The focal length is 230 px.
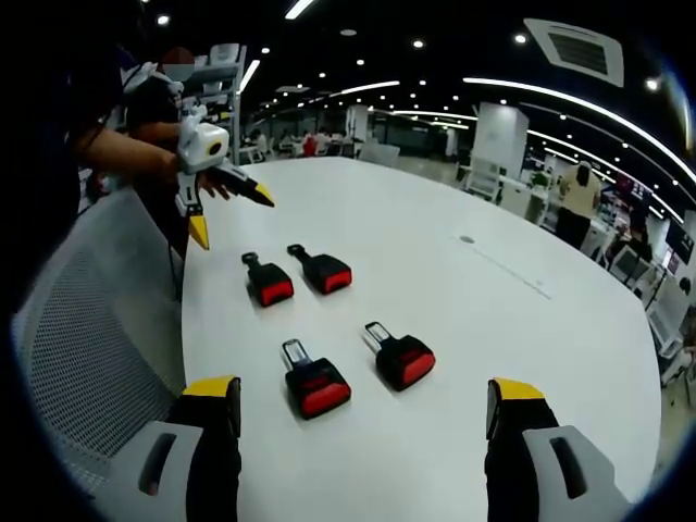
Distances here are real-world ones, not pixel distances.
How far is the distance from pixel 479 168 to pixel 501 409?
3.455m

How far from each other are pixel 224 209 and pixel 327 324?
573mm

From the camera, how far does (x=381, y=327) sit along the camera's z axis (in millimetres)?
269

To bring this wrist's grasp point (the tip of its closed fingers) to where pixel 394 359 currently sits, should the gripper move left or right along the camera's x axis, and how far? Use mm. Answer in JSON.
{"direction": "right", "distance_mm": 33}

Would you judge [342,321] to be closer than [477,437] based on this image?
No

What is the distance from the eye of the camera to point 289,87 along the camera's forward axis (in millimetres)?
4781

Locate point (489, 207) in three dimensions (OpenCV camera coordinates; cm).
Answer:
(61.2, -29.3, 90.3)

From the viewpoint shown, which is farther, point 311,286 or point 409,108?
point 409,108

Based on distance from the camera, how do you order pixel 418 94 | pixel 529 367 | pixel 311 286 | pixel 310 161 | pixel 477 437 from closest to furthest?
pixel 477 437 → pixel 529 367 → pixel 311 286 → pixel 310 161 → pixel 418 94

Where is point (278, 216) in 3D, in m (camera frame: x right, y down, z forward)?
(-0.202, -0.142, 0.572)

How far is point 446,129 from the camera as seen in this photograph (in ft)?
17.588

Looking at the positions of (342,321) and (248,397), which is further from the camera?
(342,321)

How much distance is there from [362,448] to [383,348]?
105 millimetres

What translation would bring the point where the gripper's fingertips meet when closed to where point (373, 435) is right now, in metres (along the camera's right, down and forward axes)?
(0.012, 0.084, 0.042)

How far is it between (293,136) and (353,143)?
5.695ft

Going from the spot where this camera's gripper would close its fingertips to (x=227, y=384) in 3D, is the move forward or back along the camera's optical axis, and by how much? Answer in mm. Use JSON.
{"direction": "back", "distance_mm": 41}

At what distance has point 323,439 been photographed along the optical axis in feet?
0.528

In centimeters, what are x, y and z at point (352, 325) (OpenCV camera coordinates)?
(-0.4, 6.8, 28.2)

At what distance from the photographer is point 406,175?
4.223 feet

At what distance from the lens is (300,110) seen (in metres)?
5.293

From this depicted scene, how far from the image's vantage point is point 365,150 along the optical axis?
1781 millimetres

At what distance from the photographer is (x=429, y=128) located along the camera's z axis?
5.518m

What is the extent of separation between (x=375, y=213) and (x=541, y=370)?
545 millimetres

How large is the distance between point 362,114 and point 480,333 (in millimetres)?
6930

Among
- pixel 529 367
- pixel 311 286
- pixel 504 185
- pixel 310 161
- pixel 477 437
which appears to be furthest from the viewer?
pixel 504 185

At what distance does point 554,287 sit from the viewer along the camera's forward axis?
0.389m

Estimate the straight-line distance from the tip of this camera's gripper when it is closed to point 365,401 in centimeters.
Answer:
9.6
